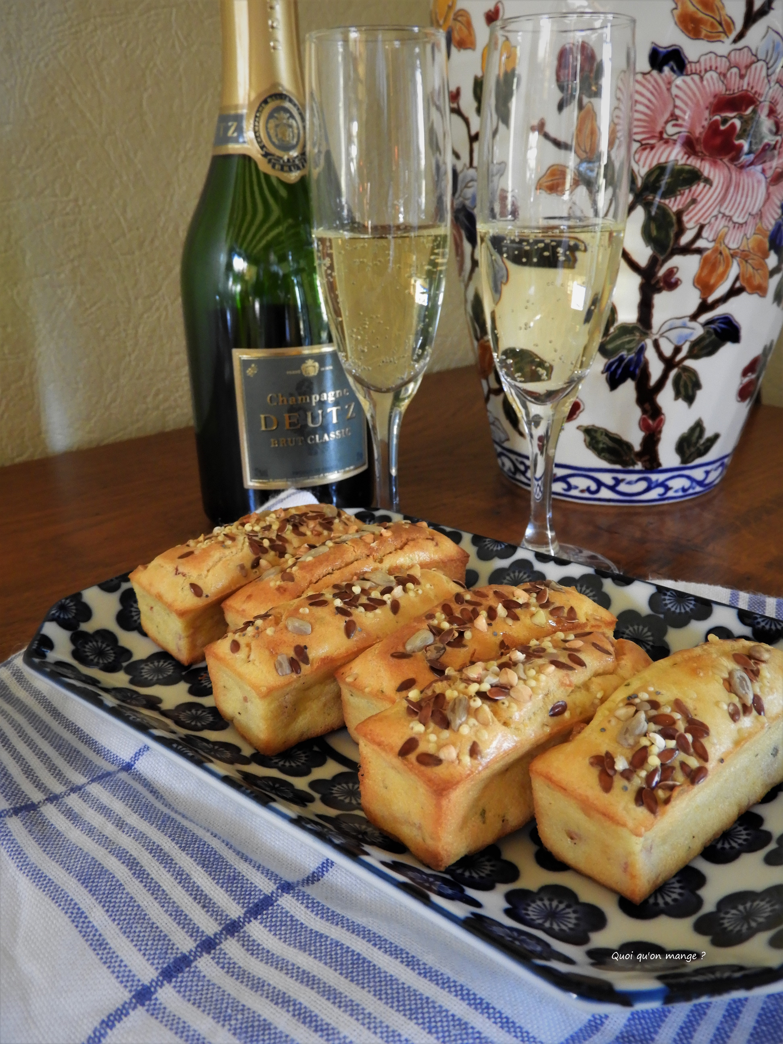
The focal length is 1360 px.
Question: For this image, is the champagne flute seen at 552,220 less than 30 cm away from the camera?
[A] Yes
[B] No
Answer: [B] No

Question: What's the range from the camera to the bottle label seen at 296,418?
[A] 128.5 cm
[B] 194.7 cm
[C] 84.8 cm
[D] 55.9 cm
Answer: [D] 55.9 cm

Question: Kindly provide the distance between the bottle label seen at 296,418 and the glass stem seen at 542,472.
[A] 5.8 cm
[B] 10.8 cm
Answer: [B] 10.8 cm

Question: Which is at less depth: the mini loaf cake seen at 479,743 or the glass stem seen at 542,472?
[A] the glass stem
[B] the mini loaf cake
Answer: [B] the mini loaf cake

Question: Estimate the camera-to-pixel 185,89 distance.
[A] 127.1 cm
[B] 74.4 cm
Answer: [B] 74.4 cm

